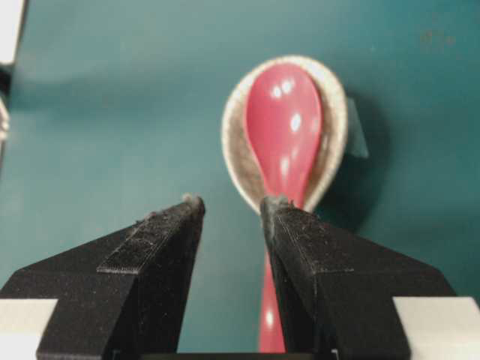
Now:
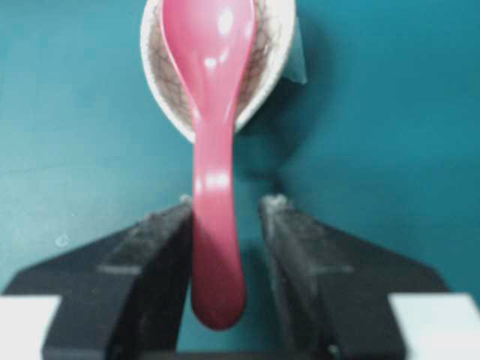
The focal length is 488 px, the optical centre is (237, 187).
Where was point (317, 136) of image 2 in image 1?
[385, 203]
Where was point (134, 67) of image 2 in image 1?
[221, 162]
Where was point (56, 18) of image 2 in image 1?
[154, 130]
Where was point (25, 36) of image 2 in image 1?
[132, 149]
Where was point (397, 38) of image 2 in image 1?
[446, 103]
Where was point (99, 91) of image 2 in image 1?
[195, 187]
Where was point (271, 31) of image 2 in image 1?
[330, 122]
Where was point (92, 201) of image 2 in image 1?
[201, 281]
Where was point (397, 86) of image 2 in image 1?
[452, 147]
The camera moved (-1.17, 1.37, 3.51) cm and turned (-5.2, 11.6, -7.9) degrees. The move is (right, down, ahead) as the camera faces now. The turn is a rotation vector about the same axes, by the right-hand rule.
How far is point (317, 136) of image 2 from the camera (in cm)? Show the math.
In image 1: (385, 203)
Lens distortion: small
Corrected for the turn = (385, 203) rotated by (5.2, -11.6, 7.9) degrees = (282, 172)
Disparity in y = 172 - 136 = 36 px
Pixels from centre = 172 - 187 = -15 px
Depth = (focal length * move down - pixels from centre * move ahead) / disparity = (488 * 1.37 - (-15) * 3.51) / 36 = (668.56 - (-52.65)) / 36 = 721.21 / 36 = 20.0 cm
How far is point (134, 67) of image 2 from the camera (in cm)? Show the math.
In image 1: (221, 162)
Lens distortion: small
Corrected for the turn = (221, 162) rotated by (5.2, -11.6, 7.9) degrees = (127, 107)
Disparity in y = 107 - 67 = 40 px
Pixels from centre = 107 - 187 = -80 px
Depth = (focal length * move down - pixels from centre * move ahead) / disparity = (488 * 1.37 - (-80) * 3.51) / 40 = (668.56 - (-280.8)) / 40 = 949.36 / 40 = 23.7 cm
